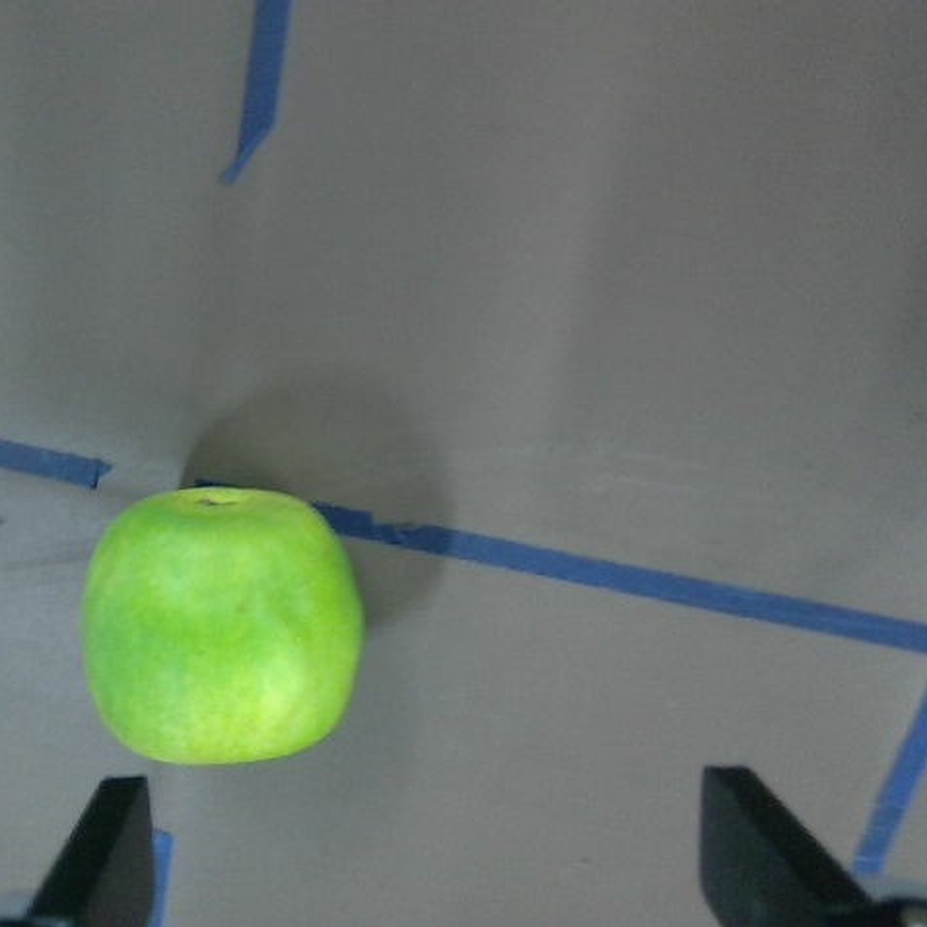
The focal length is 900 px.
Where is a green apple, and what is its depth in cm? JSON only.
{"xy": [222, 611], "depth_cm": 23.2}
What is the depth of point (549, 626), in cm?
29.7
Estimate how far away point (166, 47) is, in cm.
25.9
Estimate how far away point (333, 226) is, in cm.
26.8
